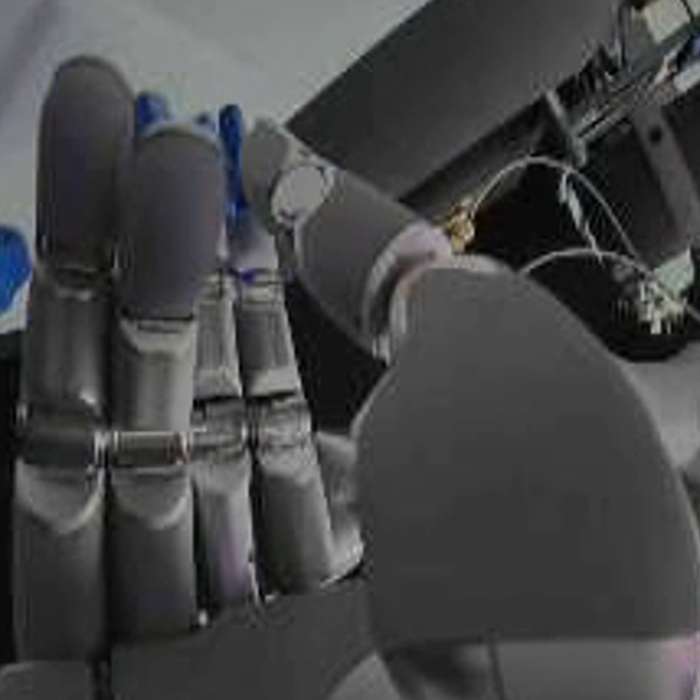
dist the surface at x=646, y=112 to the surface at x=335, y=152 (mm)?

1034 mm

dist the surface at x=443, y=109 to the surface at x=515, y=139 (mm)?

1042 mm

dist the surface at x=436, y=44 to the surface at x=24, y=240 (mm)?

275 mm

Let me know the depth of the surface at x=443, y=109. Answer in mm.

409 mm

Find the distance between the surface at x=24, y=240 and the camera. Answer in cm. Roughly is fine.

18 cm

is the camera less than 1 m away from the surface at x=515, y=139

No

